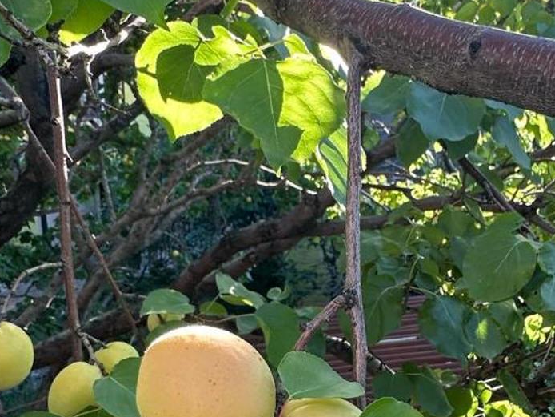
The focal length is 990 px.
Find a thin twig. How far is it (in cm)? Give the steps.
Position in the image: (354, 216)
Edges: (354, 53), (364, 402)
Apparent size = √((364 − 354)² + (402 − 53)²) = 349 px
Actual size ≈ 10.6 cm
Distance from the camera = focal length × actual size / apparent size = 990 × 10.6 / 349 = 30.1 cm
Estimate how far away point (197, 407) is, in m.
0.27
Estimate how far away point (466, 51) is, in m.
0.41
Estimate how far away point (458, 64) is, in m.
0.41
